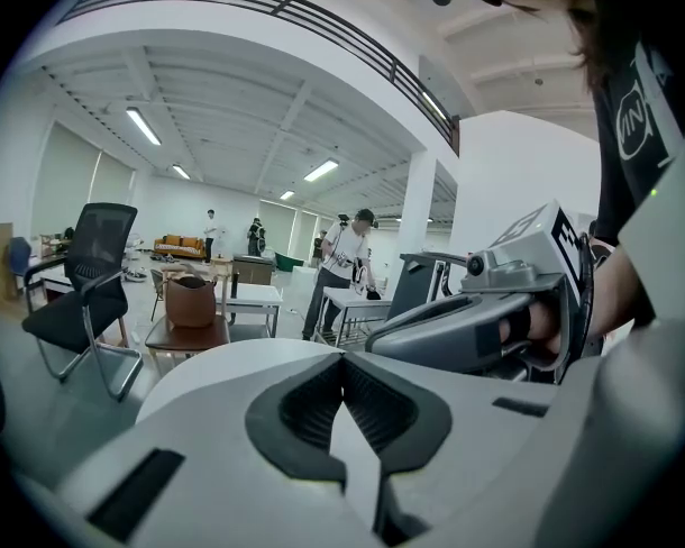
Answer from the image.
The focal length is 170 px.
**Question:** What's the distance to the point at (498, 253) from the camera position?
**Answer:** 0.12 metres

**Question:** What is the Euclidean distance between the point at (419, 167) and the point at (286, 190)?
**Answer:** 3.75 metres

**Question:** the point at (419, 167) further from lens than the point at (352, 180)
**Answer:** no

**Question:** I need to know if the point at (396, 334) is closer than 0.06 metres to the camera.
**Answer:** no

**Question:** Between the point at (498, 253) and the point at (352, 180), how far is it?
**Answer:** 4.21 metres

